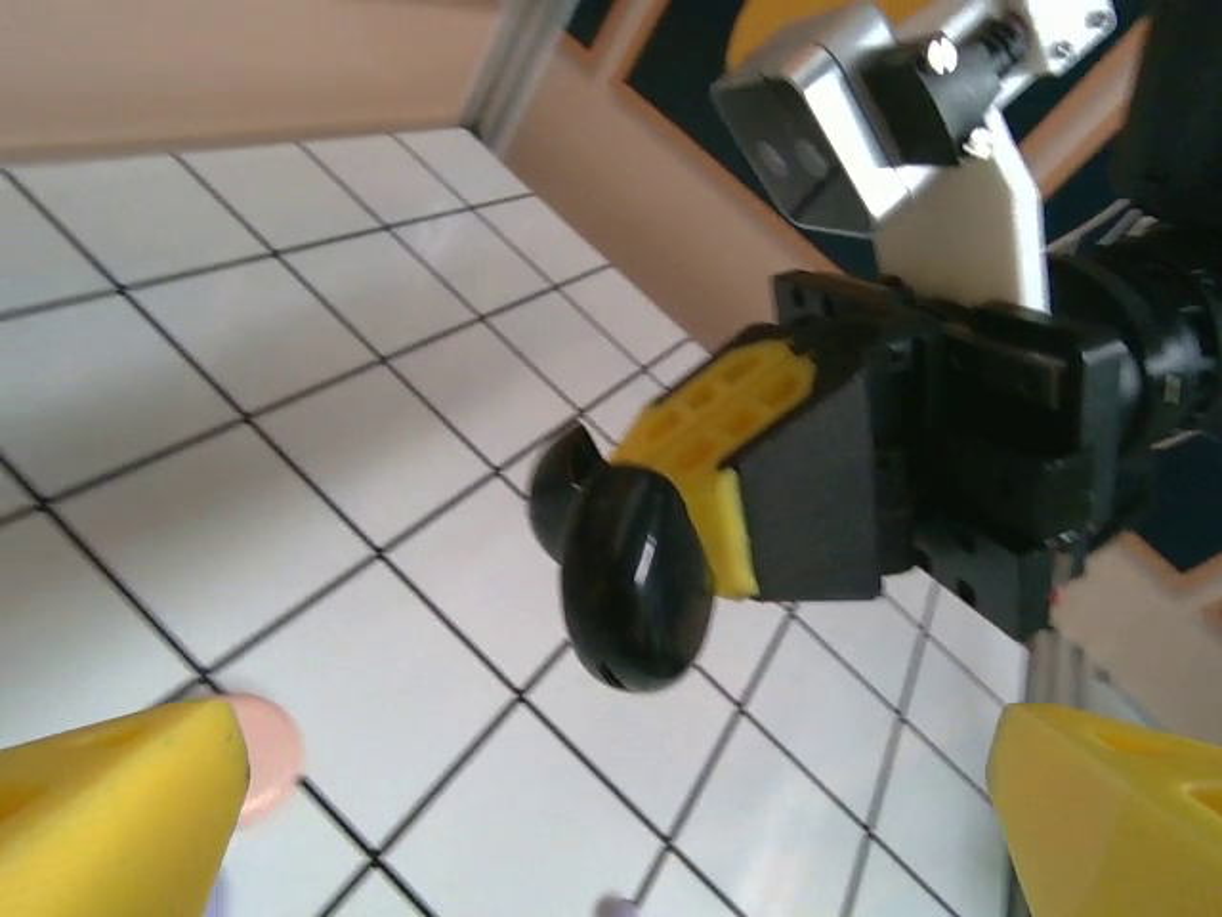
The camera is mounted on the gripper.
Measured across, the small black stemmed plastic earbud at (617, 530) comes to 2.7 cm.
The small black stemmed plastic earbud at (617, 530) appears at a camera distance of 13.4 cm.
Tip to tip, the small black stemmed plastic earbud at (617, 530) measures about 5.6 cm.
